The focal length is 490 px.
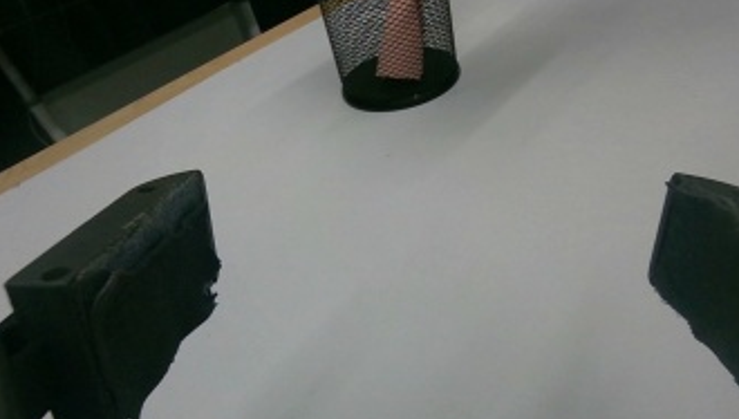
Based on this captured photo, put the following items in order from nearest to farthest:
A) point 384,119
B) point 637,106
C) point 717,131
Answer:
point 717,131 → point 637,106 → point 384,119

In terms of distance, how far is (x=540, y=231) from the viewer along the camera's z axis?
0.20m

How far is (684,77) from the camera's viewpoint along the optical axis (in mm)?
268

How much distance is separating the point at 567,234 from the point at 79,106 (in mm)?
1703

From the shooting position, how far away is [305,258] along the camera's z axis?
22.6 centimetres

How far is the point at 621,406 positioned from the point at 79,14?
5.966 ft

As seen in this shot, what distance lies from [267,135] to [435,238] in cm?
16.1

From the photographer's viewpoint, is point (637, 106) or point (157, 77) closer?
point (637, 106)

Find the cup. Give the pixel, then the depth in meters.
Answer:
[395,21], 0.283 meters

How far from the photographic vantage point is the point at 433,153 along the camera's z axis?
26.6 cm

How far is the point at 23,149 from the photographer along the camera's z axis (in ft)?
4.84

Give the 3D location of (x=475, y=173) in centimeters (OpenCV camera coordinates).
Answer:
(5.4, -1.8, 24.5)

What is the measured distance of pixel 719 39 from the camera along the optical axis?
11.48 inches

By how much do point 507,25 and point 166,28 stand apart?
1614 mm

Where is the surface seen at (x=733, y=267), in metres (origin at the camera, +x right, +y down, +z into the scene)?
(0.055, 0.009, 0.069)

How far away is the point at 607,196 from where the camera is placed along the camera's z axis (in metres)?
0.21

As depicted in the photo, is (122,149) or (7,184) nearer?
(122,149)

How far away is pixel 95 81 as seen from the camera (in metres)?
1.57
